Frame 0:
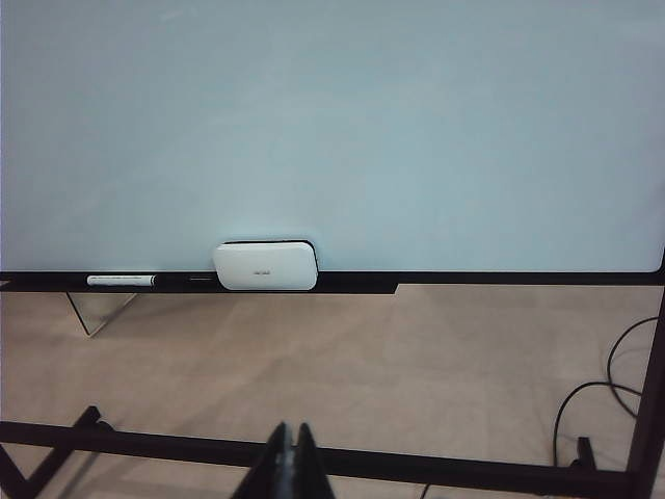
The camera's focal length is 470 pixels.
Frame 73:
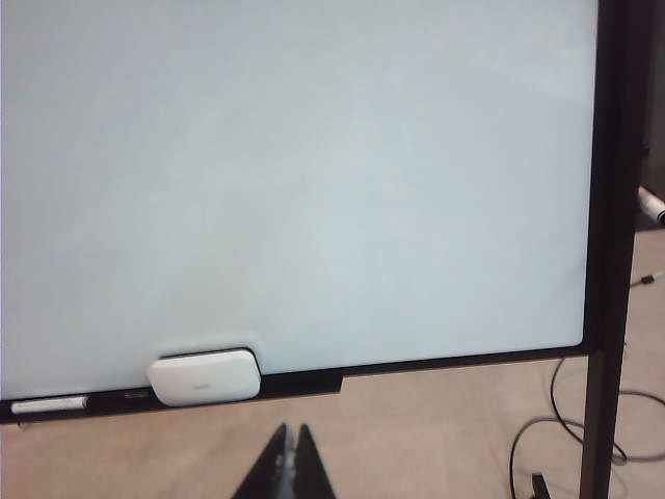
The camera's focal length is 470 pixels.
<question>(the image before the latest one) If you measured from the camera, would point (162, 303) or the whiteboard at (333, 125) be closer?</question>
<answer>Going with the whiteboard at (333, 125).</answer>
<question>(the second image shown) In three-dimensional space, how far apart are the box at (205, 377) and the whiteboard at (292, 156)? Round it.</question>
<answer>That's roughly 28 cm.</answer>
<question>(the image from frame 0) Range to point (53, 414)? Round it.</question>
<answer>About 144 cm from the camera.</answer>
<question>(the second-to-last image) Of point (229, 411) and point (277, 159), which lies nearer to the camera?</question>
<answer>It's point (277, 159).</answer>
